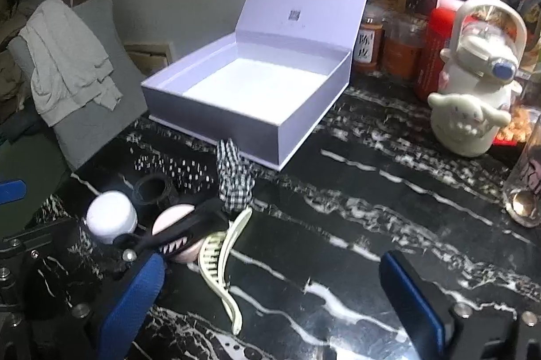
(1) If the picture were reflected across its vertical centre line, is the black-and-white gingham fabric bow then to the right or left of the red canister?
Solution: right
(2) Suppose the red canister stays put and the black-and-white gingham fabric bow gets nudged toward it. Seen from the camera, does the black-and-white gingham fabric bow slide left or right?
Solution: right
